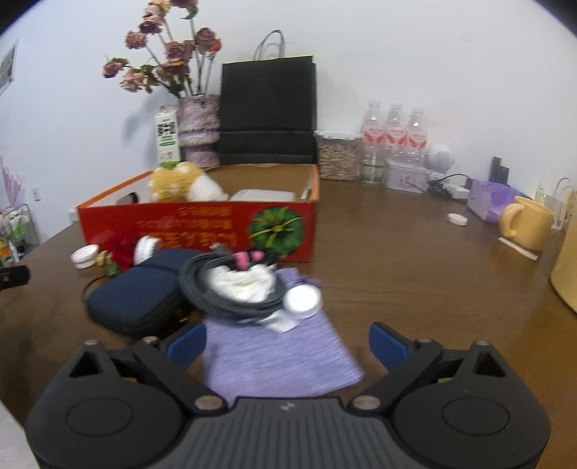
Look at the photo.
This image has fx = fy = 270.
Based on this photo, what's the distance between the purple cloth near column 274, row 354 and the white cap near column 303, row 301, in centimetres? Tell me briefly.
5.2cm or so.
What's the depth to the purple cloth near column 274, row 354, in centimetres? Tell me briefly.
Close to 18.6cm.
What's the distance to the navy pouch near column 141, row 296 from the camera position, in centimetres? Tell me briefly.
Looks like 17.7cm.
